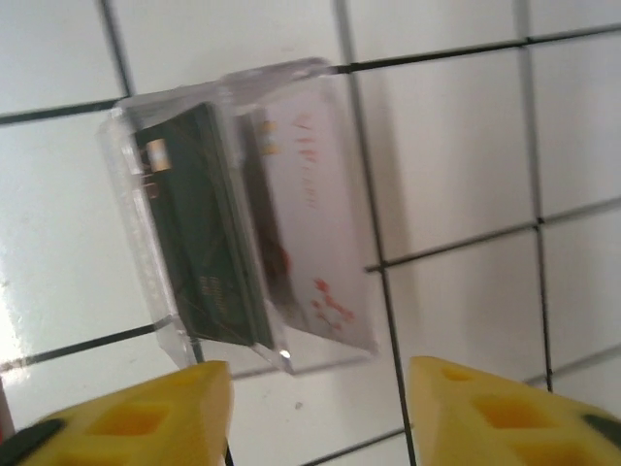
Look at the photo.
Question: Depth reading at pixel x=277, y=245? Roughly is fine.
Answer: 15 cm

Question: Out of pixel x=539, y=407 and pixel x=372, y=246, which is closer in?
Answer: Pixel x=539, y=407

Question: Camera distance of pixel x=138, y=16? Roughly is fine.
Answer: 16 cm

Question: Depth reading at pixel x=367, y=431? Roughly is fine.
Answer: 21 cm

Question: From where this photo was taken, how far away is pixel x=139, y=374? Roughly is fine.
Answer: 18 cm

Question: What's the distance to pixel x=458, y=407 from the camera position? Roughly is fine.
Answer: 6 cm

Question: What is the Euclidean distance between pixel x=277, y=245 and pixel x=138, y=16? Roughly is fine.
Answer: 11 cm

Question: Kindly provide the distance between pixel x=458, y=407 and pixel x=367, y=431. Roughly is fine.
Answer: 17 cm

